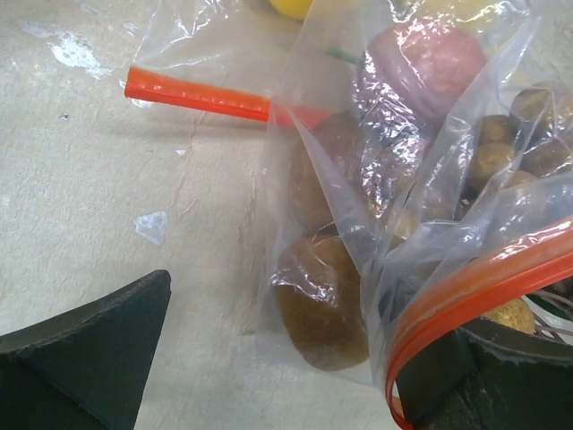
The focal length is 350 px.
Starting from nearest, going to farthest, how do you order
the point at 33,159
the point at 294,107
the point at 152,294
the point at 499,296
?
1. the point at 499,296
2. the point at 152,294
3. the point at 33,159
4. the point at 294,107

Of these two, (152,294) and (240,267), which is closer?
(152,294)

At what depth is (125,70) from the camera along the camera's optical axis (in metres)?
0.18

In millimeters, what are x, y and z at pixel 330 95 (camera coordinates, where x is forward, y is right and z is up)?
(208, 24, 73)

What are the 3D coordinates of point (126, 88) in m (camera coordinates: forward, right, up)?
(0.144, -0.069, 0.054)

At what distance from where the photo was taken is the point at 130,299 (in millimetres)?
110

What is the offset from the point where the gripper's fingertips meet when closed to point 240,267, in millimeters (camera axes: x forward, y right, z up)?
(48, -20, -3)

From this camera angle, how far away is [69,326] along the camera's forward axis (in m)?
0.09

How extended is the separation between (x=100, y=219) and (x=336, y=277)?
0.385ft

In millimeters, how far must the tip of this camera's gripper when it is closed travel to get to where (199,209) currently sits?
65

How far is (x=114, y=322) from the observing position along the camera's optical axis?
10.0 cm

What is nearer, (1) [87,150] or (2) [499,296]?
(2) [499,296]

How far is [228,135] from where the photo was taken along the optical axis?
19.5 cm

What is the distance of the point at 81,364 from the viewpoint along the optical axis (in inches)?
3.31

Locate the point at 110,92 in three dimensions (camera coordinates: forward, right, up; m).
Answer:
(0.173, -0.090, 0.063)

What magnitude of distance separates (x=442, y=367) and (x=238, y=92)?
0.15 m

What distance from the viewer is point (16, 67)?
159 mm

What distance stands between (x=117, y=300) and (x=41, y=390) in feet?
0.12

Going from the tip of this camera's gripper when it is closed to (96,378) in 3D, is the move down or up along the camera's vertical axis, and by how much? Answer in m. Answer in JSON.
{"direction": "down", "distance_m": 0.017}

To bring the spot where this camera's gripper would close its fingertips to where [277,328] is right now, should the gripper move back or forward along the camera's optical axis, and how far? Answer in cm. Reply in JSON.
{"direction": "forward", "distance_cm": 5.5}

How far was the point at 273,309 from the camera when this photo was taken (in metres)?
0.20

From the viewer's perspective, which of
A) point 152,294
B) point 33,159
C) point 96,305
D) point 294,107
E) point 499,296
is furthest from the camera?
point 294,107

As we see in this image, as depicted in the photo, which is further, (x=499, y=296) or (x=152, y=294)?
(x=152, y=294)

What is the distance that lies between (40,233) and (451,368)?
0.578 feet

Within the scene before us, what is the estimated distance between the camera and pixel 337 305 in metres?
0.15

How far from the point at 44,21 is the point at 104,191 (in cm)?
8.3
